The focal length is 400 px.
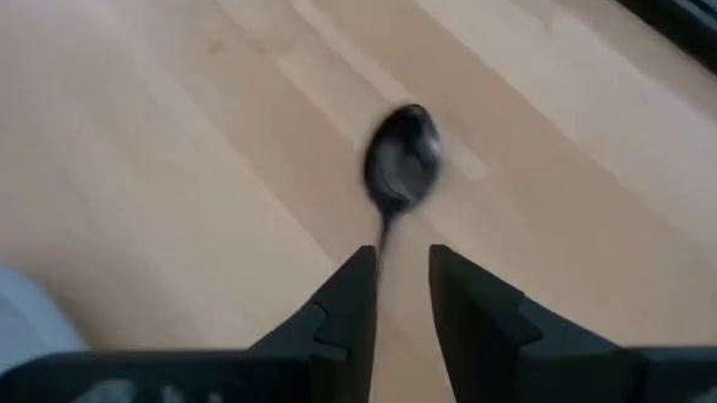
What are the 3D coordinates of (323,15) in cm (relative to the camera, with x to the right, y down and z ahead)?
(-2.0, -10.9, 23.3)

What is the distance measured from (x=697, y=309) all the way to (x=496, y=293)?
0.177 m

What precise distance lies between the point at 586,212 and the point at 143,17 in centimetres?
26.8

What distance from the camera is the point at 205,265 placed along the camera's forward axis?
195 mm

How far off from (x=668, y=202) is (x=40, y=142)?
32.8 cm

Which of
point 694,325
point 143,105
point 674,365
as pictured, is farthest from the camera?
point 143,105

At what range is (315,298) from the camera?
74 millimetres

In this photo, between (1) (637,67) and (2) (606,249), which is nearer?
(2) (606,249)

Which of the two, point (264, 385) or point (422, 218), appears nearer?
point (264, 385)

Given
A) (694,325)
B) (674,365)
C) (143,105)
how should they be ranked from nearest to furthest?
(674,365), (694,325), (143,105)

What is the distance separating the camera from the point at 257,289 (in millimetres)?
192

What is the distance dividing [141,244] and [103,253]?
18mm

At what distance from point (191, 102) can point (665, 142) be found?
0.257 metres

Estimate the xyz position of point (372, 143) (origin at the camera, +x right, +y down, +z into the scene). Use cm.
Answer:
(0.7, -3.1, 21.1)

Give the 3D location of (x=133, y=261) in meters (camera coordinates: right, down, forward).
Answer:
(-0.108, 0.029, 0.196)

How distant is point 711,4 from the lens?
22.2cm

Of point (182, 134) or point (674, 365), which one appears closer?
point (674, 365)

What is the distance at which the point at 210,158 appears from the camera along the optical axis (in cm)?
21.0

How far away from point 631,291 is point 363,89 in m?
0.169

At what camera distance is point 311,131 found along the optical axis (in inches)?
8.40

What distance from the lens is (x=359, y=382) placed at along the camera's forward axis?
68 millimetres

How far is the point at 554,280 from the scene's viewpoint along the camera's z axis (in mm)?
190

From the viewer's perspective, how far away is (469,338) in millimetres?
79
